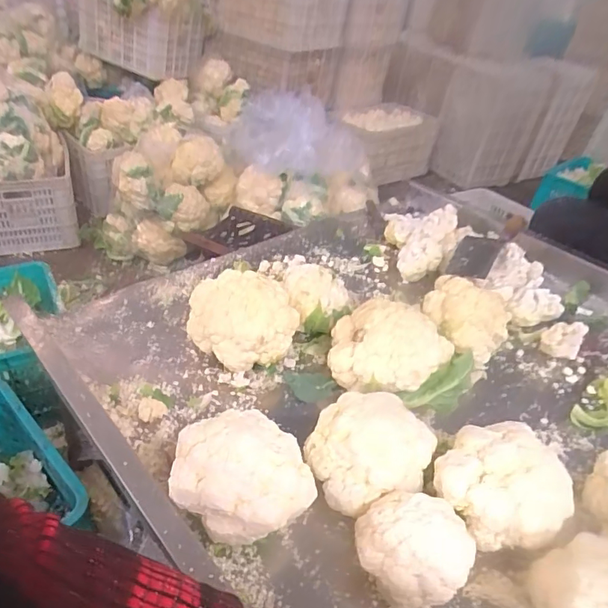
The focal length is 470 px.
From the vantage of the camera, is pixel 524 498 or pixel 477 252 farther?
pixel 477 252

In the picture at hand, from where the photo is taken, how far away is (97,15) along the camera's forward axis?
2.240 metres

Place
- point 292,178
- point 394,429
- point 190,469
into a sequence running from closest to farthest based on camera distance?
1. point 190,469
2. point 394,429
3. point 292,178

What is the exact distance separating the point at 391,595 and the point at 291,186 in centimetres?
120.0

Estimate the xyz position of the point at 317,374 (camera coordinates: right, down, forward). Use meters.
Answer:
(0.019, 0.118, 0.782)

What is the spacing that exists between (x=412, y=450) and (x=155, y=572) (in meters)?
0.333

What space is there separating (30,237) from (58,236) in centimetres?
9.2

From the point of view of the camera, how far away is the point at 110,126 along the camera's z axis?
1853 millimetres

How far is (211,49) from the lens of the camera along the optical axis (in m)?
2.546

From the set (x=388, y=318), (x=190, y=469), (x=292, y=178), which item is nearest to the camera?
(x=190, y=469)

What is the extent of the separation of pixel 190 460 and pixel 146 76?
221.6 cm

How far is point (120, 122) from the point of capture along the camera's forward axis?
1838 mm

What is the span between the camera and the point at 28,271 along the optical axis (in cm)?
110.8

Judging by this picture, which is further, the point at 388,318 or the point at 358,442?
the point at 388,318

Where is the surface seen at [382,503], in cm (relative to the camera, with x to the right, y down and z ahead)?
(9.2, 23.5, 54.7)

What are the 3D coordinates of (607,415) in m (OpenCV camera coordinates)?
(0.478, 0.184, 0.809)

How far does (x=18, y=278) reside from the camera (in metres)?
1.097

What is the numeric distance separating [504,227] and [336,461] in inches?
30.41

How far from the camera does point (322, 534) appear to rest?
1.913 ft

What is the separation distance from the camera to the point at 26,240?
1602 mm

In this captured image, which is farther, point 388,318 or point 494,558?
point 388,318

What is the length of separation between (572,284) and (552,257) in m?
0.071

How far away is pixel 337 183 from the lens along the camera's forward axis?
144.6 centimetres
